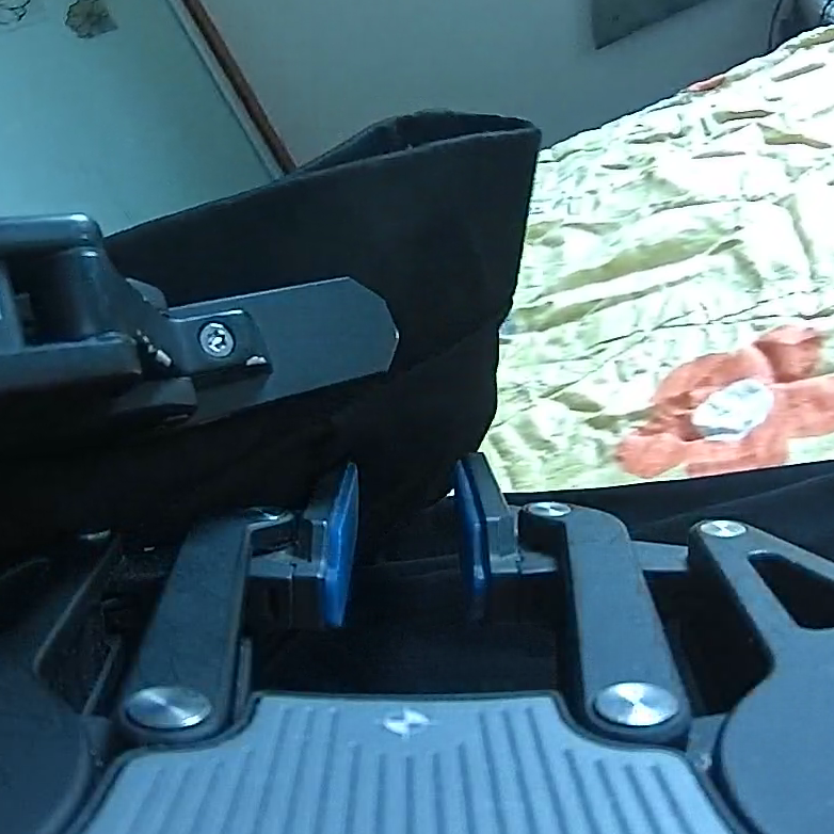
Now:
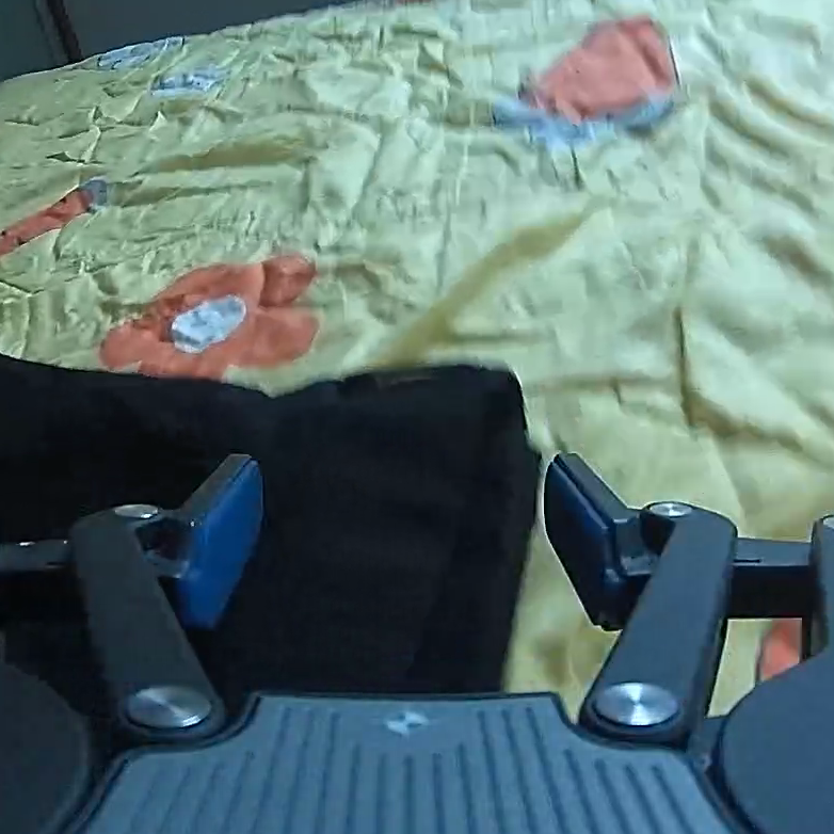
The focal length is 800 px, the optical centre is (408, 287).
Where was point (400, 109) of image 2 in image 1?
[784, 181]
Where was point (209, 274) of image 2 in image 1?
[701, 367]
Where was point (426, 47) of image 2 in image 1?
[762, 124]
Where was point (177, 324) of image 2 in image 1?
[698, 420]
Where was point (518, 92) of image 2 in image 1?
out of view
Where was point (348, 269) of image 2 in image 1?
out of view
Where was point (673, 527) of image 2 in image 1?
on the gripper
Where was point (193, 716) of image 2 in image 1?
on the gripper
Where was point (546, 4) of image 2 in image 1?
out of view
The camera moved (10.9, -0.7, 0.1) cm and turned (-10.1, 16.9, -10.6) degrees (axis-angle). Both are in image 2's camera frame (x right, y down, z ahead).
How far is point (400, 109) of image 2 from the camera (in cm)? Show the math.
Match in image 1: (784, 181)
Lens distortion: too large to triangulate
Depth by eye ≈ 46.1 cm
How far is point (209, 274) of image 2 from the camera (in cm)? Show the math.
Match in image 1: (701, 367)
Lens distortion: too large to triangulate
Depth by eye ≈ 34.3 cm
